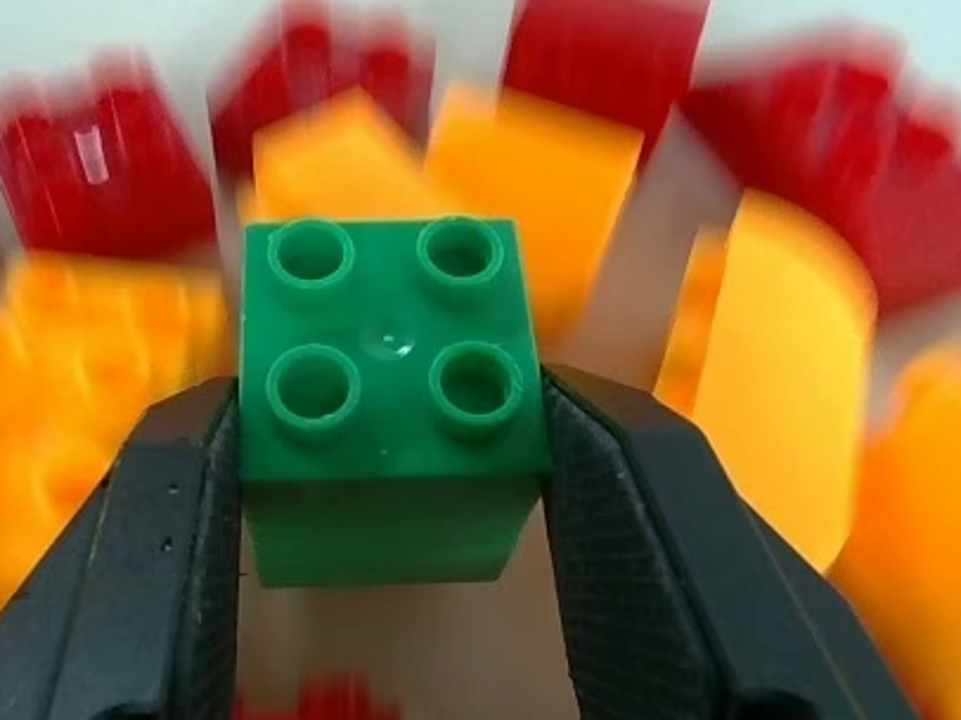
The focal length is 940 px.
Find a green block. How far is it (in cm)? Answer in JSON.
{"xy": [387, 387], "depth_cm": 9.1}
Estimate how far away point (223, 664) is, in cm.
7.5
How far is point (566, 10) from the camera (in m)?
0.150
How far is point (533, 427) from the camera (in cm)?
8.9
